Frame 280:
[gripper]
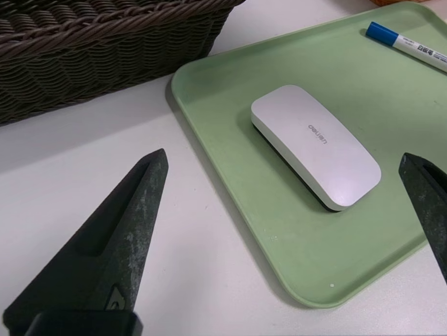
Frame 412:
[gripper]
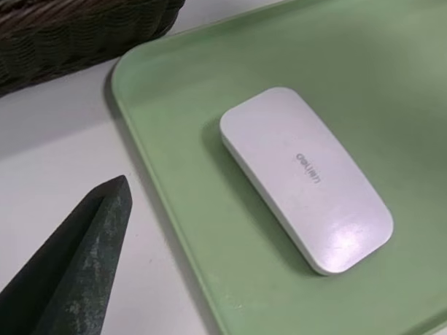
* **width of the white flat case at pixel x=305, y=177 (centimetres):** 6
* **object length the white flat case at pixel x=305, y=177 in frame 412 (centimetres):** 13
